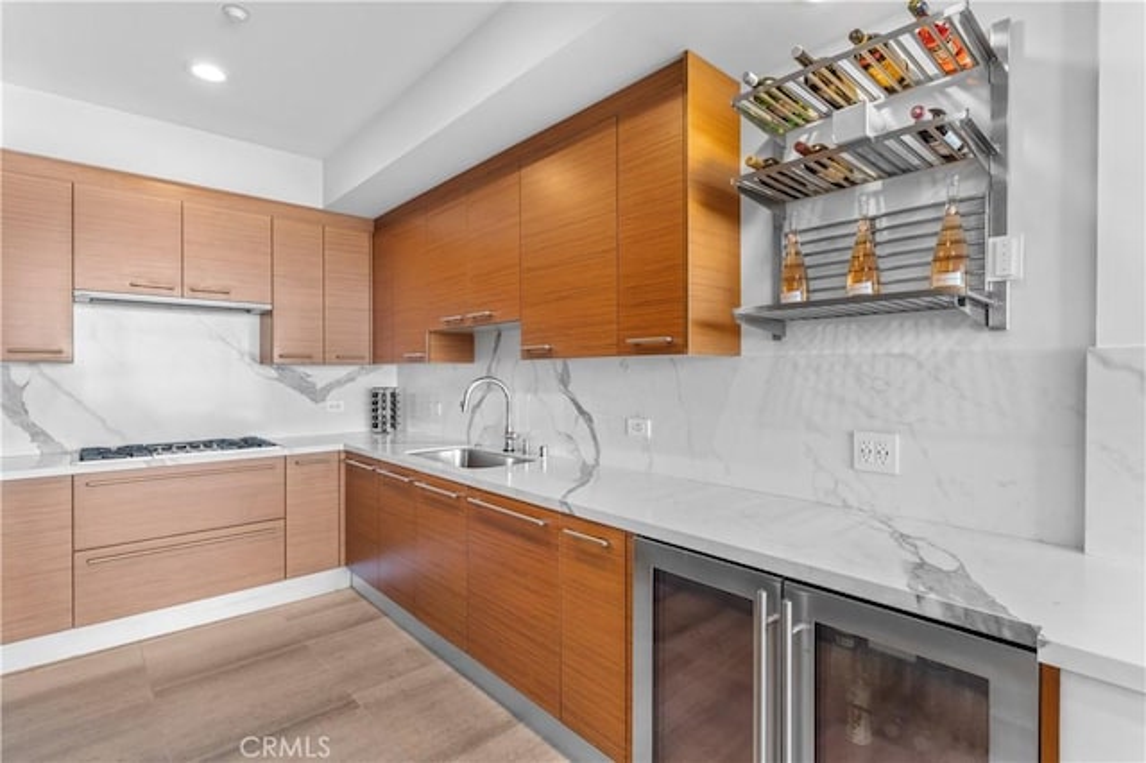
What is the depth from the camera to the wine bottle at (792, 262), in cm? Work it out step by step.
Opposite edges: (794, 230), (794, 302)
Actual size across the view ≈ 22.9 cm
Size in pixels = 302 - 230 = 72 px
Focal length ≈ 580 px
Depth = focal length * actual size / size in pixels = 580 * 22.9 / 72 = 184.5 cm
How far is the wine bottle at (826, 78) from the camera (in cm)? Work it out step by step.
Opposite edges: (793, 49), (854, 104)
Actual size across the view ≈ 23.1 cm
Size in pixels = sqrt((854 - 793)^2 + (104 - 49)^2) = 82 px
Depth = focal length * actual size / size in pixels = 580 * 23.1 / 82 = 163.4 cm
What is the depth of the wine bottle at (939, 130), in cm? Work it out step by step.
Opposite edges: (919, 104), (953, 161)
Actual size across the view ≈ 16.2 cm
Size in pixels = sqrt((953 - 919)^2 + (161 - 104)^2) = 66 px
Depth = focal length * actual size / size in pixels = 580 * 16.2 / 66 = 142.4 cm
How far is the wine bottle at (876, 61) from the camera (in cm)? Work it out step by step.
Opposite edges: (851, 30), (906, 89)
Actual size across the view ≈ 21.5 cm
Size in pixels = sqrt((906 - 851)^2 + (89 - 30)^2) = 81 px
Depth = focal length * actual size / size in pixels = 580 * 21.5 / 81 = 154.0 cm
